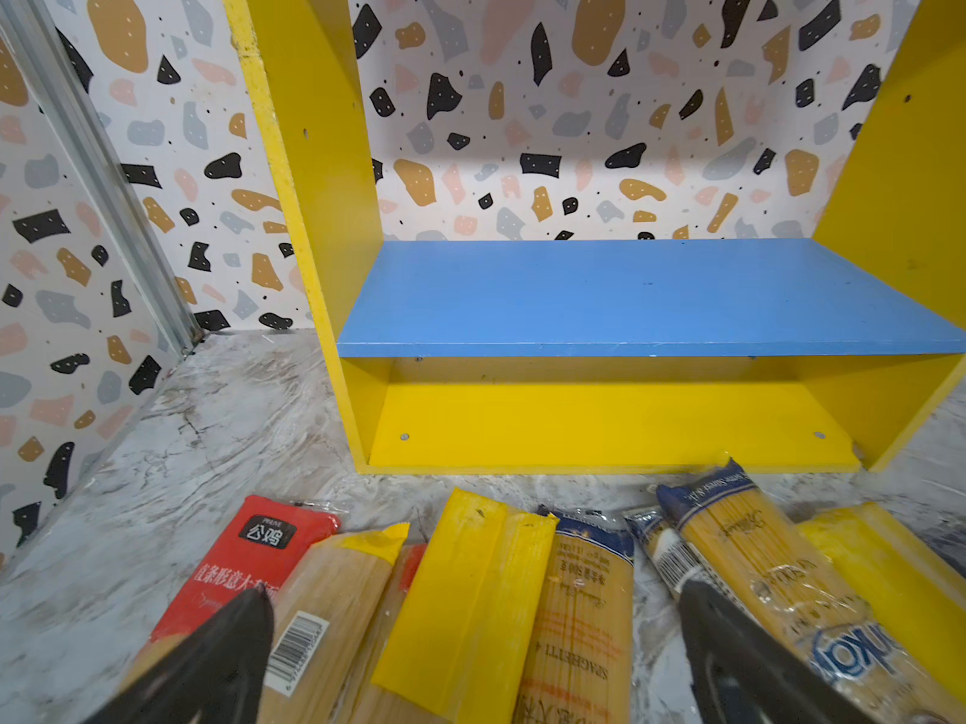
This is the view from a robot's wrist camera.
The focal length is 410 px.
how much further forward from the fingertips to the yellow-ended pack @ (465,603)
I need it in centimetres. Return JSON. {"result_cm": 11.2}
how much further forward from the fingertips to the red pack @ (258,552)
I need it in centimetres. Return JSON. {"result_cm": 16.2}
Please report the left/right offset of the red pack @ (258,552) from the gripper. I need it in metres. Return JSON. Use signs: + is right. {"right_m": -0.164}
